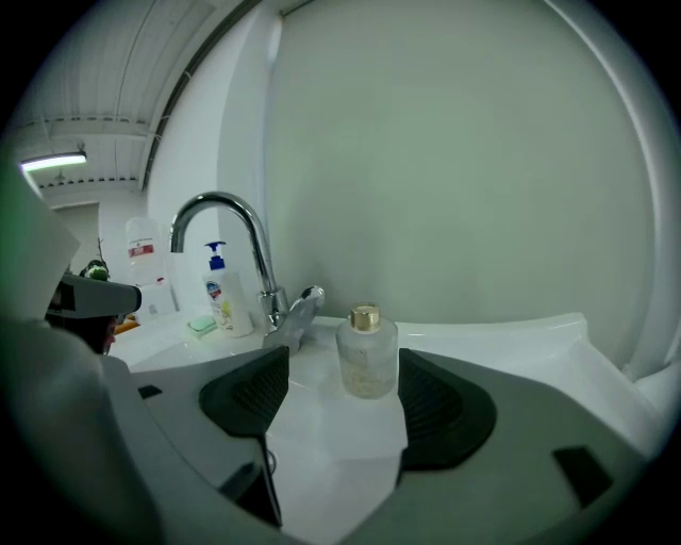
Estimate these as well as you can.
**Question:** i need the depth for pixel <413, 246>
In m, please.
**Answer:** 0.338 m

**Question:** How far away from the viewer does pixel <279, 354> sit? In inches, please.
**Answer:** 3.2 in

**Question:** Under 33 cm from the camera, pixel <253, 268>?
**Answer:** no

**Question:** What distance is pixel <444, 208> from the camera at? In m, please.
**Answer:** 0.297 m

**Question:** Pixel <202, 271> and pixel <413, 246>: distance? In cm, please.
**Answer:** 65.4 cm

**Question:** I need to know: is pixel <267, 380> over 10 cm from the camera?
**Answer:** no

